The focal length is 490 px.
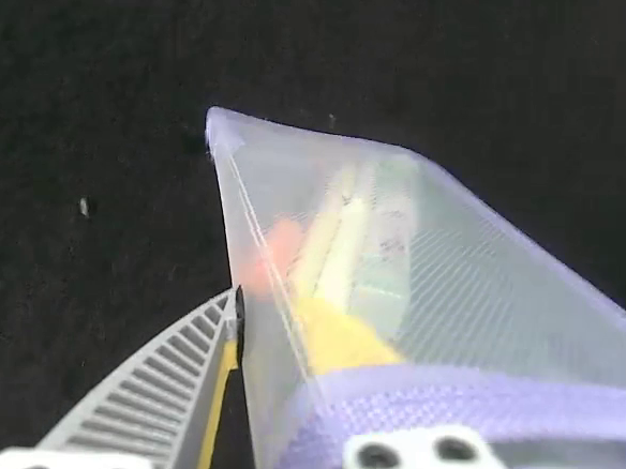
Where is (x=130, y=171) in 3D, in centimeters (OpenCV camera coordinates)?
(-9.5, -3.3, 25.0)

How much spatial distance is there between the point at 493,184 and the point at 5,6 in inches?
11.18

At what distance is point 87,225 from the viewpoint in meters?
0.245

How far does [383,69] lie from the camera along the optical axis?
11.15 inches

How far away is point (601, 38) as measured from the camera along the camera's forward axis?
12.54 inches

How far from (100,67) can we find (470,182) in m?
0.217

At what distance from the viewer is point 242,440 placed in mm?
264

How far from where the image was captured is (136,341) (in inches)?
9.86

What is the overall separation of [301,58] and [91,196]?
136 millimetres

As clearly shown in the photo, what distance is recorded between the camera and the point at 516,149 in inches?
11.96

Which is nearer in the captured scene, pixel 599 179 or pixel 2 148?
pixel 2 148

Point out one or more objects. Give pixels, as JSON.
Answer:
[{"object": "pouch", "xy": [393, 283]}]

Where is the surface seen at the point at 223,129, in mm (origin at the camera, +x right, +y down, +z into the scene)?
(-47, -56, 255)

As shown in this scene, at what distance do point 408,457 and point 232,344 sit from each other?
0.057m

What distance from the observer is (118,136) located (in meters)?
0.249

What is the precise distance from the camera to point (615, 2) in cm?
32.1
